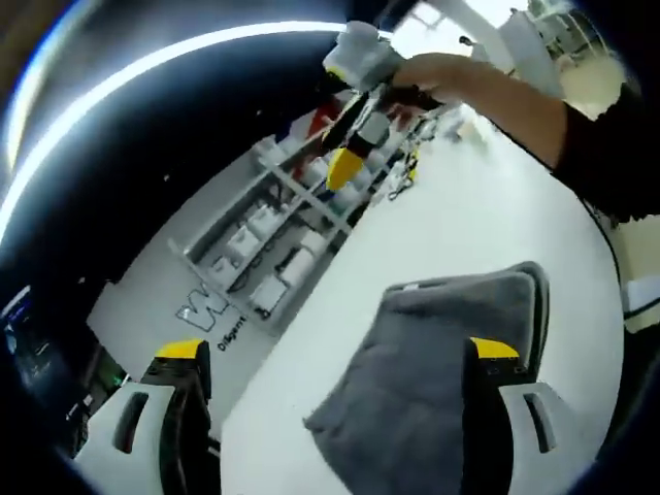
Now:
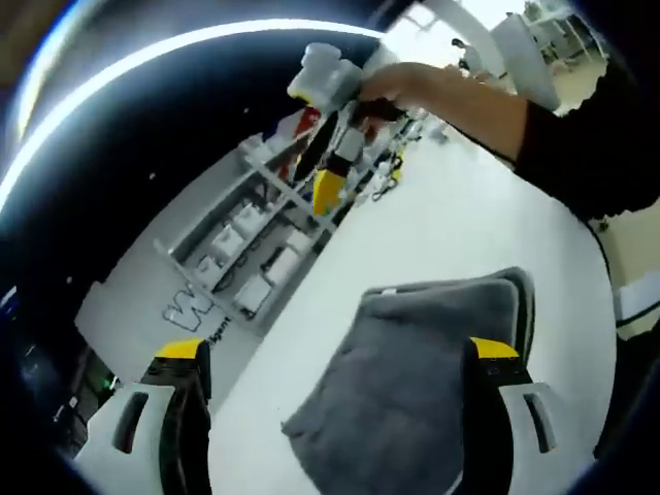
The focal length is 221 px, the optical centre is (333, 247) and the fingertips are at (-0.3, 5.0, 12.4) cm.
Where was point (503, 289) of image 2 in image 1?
[521, 283]
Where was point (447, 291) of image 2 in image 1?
[467, 285]
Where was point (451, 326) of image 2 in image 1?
[472, 319]
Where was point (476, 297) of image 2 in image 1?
[496, 290]
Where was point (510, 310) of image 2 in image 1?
[528, 304]
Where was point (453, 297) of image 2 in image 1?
[473, 290]
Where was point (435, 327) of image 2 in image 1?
[458, 320]
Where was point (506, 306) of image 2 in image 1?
[524, 299]
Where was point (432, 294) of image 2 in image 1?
[453, 288]
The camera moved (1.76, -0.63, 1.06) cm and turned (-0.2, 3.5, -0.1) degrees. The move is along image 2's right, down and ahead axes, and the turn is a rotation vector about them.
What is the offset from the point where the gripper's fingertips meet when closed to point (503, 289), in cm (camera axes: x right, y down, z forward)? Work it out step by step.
In image 1: (521, 283)
Lens distortion: too large to triangulate
Estimated depth ≈ 19.5 cm
Right of the camera ≈ 19.6 cm
Down from the camera ≈ 4.9 cm
Offset = (right, down, depth) − fingertips = (19.6, 4.9, 19.5) − (-0.3, 5.0, 12.4) = (19.9, -0.1, 7.1) cm
Would closing now pinch that exact spot? no
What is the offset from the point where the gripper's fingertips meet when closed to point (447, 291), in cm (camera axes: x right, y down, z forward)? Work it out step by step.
In image 1: (467, 285)
Lens distortion: too large to triangulate
Estimated depth ≈ 27.0 cm
Right of the camera ≈ 15.5 cm
Down from the camera ≈ 6.1 cm
Offset = (right, down, depth) − fingertips = (15.5, 6.1, 27.0) − (-0.3, 5.0, 12.4) = (15.8, 1.1, 14.6) cm
Would closing now pinch that exact spot? no
